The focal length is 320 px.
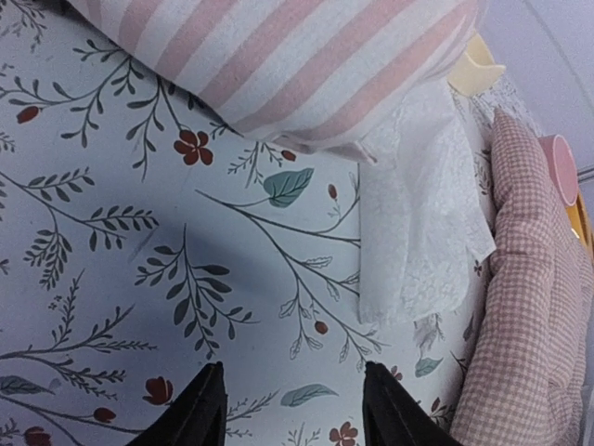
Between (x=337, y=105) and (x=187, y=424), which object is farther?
(x=337, y=105)

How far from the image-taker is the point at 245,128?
115 millimetres

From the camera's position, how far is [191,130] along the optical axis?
0.137 m

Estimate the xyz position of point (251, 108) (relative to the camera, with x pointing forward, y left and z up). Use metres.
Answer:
(0.096, 0.014, 0.035)

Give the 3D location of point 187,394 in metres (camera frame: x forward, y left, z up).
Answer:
(0.072, 0.028, -0.047)

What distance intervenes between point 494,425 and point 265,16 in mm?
244

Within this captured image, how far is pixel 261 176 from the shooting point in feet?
0.493

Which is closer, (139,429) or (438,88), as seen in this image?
(139,429)

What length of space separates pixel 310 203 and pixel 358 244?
1.44 inches

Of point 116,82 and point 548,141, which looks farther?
point 548,141

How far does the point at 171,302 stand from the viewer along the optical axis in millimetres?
116

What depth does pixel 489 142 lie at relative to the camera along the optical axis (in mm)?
317

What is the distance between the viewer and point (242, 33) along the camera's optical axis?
0.253 feet

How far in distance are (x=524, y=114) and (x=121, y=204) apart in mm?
657

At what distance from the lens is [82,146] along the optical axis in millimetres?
109

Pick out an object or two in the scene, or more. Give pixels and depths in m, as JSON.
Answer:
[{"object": "striped fabric", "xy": [306, 65], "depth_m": 0.084}]

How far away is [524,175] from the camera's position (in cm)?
24.3

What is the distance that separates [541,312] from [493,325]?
43mm
